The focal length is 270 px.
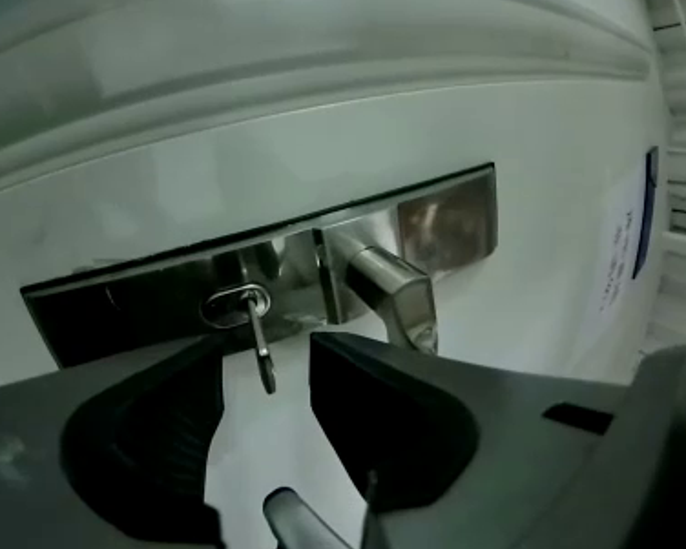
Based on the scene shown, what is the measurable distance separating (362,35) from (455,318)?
0.222 meters

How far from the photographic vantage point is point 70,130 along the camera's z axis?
0.083 m

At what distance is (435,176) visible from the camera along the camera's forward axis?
17.5cm

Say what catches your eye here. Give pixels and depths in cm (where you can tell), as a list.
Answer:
- lever handle [393, 287]: 12.6 cm
- small metal key [258, 338]
- steel lock plate [135, 290]: 11.6 cm

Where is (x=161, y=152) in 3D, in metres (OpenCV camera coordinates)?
(-0.086, -0.056, 0.103)

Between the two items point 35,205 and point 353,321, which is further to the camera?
point 353,321

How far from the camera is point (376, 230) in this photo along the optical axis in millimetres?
158

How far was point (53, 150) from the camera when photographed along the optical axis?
0.081 m

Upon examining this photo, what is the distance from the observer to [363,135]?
145 mm

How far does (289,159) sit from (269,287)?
0.226 feet

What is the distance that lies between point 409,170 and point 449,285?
3.86 inches

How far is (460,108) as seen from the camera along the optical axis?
0.169 meters

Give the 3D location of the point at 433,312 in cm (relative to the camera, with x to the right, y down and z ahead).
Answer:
(4.1, 1.8, 13.1)

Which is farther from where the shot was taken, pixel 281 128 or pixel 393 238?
pixel 393 238

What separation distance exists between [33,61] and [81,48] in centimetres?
3.2

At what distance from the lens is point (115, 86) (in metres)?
0.087

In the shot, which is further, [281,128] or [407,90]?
[407,90]

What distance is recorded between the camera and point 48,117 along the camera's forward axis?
74 mm
